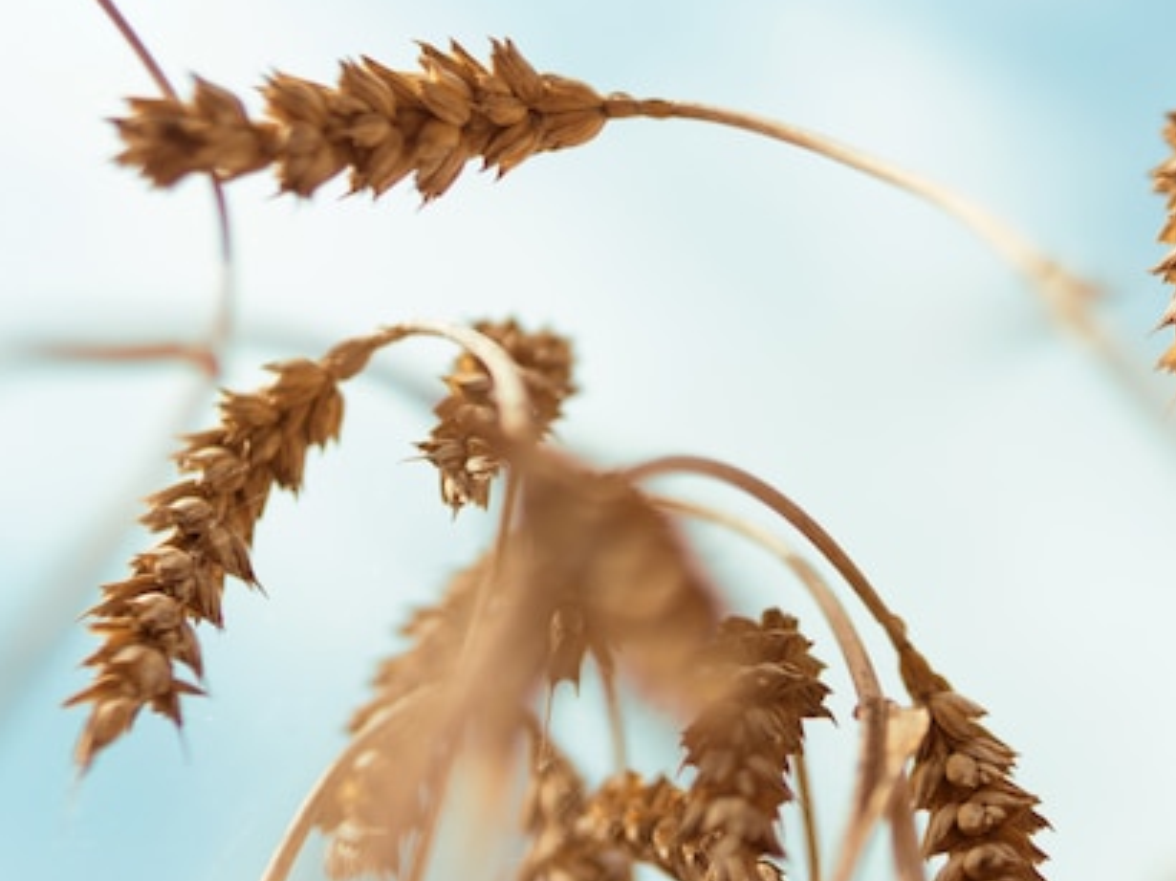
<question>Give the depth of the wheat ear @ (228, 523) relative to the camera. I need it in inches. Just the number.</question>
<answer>21.2</answer>
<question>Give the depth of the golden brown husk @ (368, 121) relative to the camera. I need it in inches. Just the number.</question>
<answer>19.7</answer>
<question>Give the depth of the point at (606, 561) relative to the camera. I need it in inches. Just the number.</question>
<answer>17.2</answer>
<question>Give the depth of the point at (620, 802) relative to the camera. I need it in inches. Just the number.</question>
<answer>23.5</answer>
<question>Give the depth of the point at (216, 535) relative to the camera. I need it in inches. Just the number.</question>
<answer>20.9</answer>
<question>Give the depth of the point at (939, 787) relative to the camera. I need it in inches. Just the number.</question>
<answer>19.7</answer>
